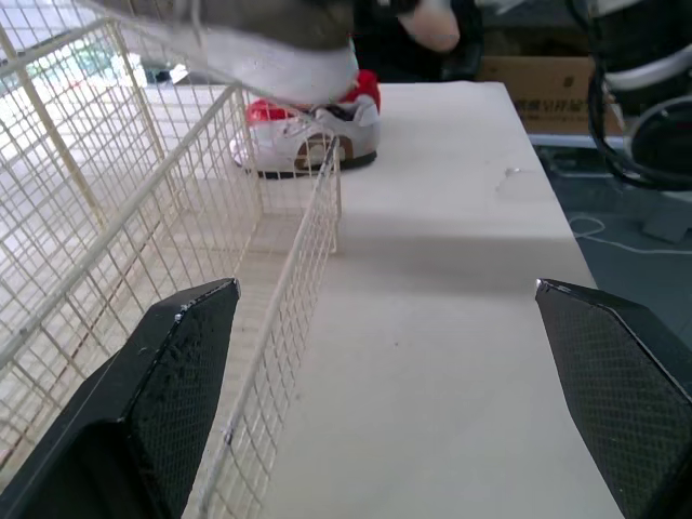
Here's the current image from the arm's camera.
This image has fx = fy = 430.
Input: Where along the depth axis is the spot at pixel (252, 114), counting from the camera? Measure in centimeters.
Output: 42.1cm
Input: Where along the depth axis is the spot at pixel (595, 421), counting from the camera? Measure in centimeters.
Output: 7.7cm
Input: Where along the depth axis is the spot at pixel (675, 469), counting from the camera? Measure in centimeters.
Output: 5.9cm
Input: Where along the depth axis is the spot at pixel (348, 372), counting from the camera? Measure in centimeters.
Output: 26.2cm
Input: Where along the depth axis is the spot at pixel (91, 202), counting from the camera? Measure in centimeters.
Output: 32.0cm
